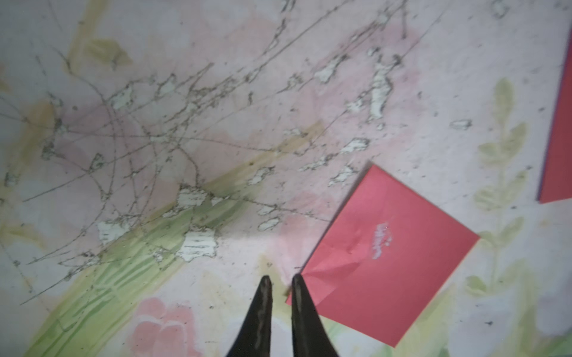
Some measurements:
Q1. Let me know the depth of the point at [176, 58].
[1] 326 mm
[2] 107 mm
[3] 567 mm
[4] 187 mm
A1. 2

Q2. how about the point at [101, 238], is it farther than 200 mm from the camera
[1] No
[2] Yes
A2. 1

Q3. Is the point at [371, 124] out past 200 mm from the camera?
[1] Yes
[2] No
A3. 2

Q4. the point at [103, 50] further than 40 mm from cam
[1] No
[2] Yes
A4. 2

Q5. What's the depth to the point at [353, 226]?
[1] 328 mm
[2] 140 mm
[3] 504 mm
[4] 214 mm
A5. 2

